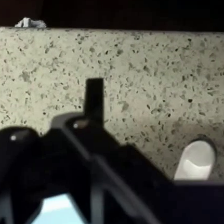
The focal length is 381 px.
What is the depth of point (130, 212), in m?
0.08
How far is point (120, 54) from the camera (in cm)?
28.6
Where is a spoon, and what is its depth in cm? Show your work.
Position in the image: (196, 159)
Edges: (180, 156), (213, 166)
Size in pixels = √((213 − 180)² + (166 − 156)²) = 34 px
True size ≈ 2.1 cm
Distance = focal length × true size / size in pixels = 381 × 2.1 / 34 = 23.5 cm
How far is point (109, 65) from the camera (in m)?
0.28
